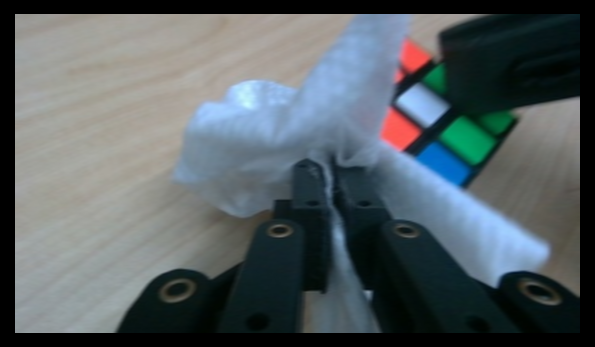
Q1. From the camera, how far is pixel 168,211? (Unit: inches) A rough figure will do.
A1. 5 in

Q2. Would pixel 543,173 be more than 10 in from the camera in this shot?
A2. no

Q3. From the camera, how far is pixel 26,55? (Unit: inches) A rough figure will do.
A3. 6 in

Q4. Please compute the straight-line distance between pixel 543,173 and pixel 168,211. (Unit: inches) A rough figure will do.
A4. 8 in

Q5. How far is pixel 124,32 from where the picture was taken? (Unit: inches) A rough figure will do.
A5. 7 in

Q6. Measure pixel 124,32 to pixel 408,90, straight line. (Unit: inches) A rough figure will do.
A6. 7 in

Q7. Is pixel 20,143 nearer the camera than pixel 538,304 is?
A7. no

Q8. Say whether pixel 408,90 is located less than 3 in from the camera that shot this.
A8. no

